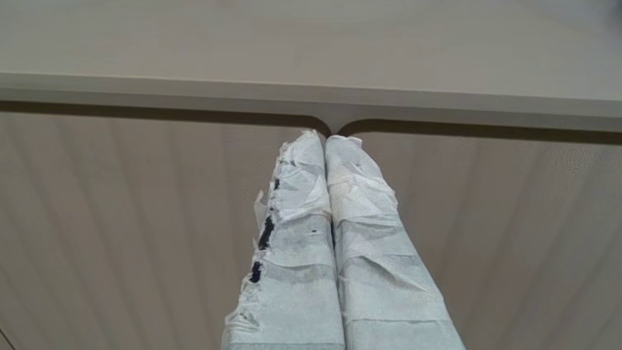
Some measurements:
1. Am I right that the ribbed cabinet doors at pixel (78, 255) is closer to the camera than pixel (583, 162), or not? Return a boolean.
False
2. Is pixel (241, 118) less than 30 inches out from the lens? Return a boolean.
True
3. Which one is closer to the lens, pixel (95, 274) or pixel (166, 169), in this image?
Pixel (166, 169).
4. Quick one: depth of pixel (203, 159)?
17.6 inches.
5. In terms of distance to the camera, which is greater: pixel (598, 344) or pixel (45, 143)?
Pixel (598, 344).
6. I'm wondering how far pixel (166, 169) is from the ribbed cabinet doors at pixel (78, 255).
7.1 inches.
